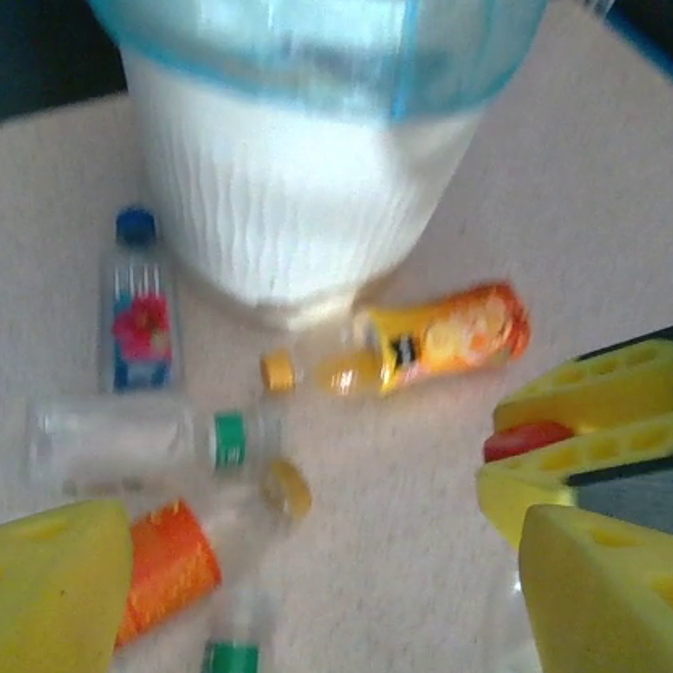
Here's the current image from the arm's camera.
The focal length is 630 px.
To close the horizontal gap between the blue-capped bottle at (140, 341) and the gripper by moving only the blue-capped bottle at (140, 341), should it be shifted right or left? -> right
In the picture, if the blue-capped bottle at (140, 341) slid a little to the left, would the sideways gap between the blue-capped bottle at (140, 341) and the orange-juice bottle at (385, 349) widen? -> yes
